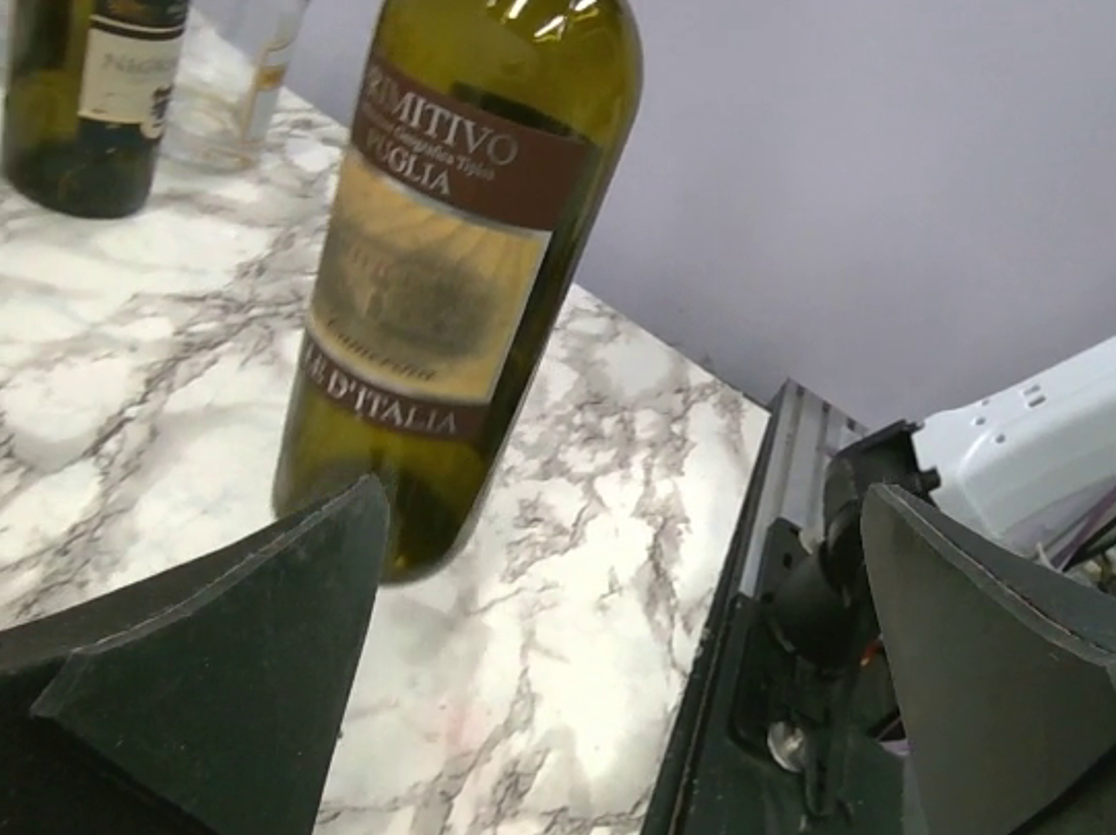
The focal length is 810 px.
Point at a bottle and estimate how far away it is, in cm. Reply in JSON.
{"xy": [502, 77], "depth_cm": 19.5}
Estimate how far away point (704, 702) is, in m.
0.441
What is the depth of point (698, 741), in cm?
42.0
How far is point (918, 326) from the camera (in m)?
0.713
